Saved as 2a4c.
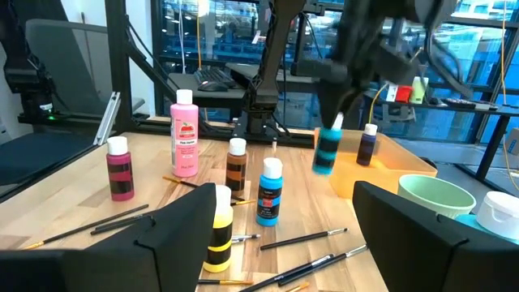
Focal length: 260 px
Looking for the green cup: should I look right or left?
Right.

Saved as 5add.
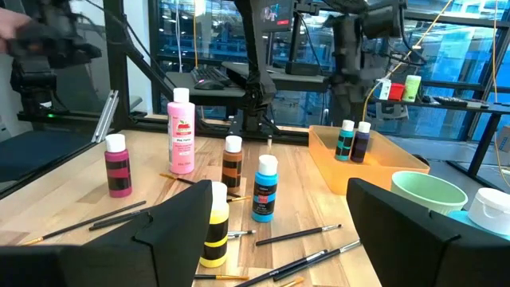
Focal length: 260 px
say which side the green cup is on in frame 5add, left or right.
Right.

